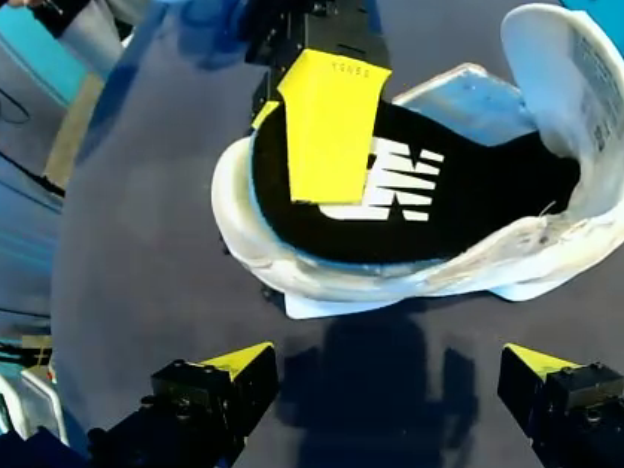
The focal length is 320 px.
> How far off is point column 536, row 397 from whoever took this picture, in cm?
6.4
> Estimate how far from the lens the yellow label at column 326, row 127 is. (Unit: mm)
76
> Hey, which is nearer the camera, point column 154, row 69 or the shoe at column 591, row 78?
shoe at column 591, row 78
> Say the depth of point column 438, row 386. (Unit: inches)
7.0
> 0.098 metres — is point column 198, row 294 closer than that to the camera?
no
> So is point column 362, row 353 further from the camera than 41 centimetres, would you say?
no
